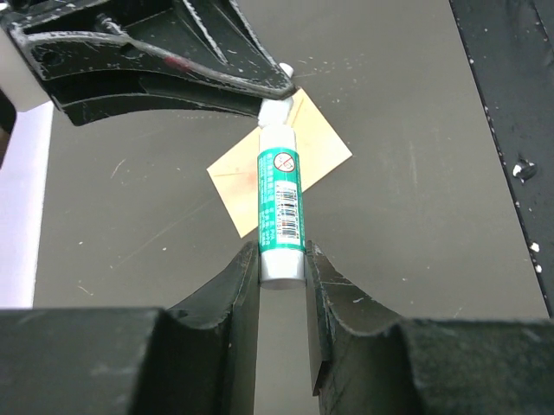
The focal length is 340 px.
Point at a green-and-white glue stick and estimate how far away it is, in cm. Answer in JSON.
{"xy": [280, 188], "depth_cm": 14.6}
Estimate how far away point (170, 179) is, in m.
0.48
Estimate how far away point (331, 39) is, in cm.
41.0
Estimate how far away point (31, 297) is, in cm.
57.6
